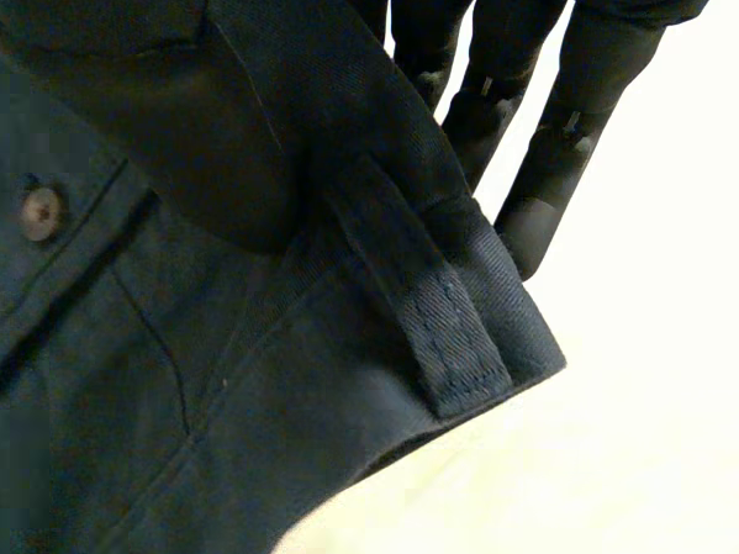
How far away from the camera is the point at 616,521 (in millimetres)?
491

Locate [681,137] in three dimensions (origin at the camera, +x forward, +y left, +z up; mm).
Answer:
(633, -408, 182)

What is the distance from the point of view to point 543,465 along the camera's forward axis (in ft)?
1.670

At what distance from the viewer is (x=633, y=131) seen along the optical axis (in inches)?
24.81

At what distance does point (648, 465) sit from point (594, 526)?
0.086m

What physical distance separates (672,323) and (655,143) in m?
0.241

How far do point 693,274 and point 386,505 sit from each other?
0.440 metres

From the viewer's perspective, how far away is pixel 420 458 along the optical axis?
513mm

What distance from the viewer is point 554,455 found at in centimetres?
51.2

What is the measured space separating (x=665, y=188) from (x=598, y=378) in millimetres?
264

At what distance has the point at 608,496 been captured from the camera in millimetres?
499

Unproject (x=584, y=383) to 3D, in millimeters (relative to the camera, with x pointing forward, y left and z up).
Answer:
(536, -235, -116)

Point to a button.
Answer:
(40,209)

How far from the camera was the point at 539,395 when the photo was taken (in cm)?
53.3

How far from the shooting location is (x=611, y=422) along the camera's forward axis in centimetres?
52.2
